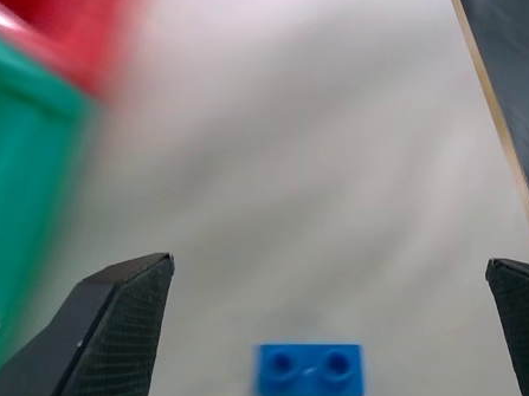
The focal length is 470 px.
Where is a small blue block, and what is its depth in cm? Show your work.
Position in the image: (302, 376)
Edges: (257, 377), (362, 377)
Apparent span = 362 - 257 = 105 px
Actual span ≈ 3.3 cm
Depth = focal length × actual span / apparent span = 470 × 3.3 / 105 = 14.8 cm
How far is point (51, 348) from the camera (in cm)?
6.3
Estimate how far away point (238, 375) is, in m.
0.162
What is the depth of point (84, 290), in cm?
7.5
